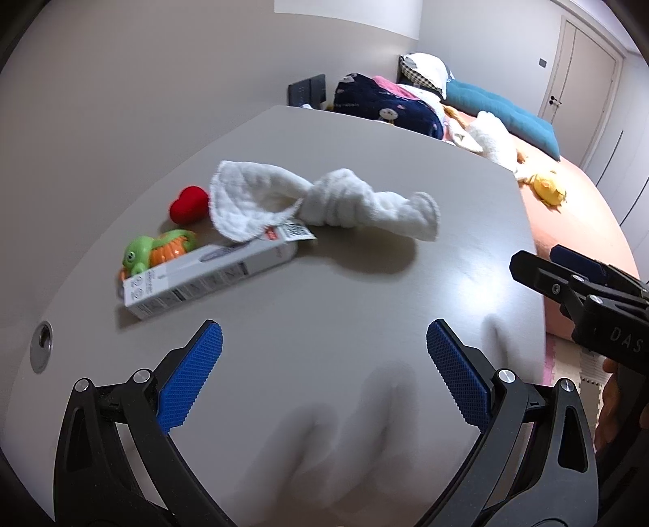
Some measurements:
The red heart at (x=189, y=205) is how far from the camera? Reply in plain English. Roughly 217 mm from the viewpoint.
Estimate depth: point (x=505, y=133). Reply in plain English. It's 857 mm away.
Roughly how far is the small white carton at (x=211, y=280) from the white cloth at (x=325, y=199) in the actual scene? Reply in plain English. It comes to 108 mm.
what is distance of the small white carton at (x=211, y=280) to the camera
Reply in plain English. Around 173 mm.
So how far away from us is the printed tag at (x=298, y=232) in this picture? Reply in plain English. The camera is 197 mm from the printed tag at (x=298, y=232).
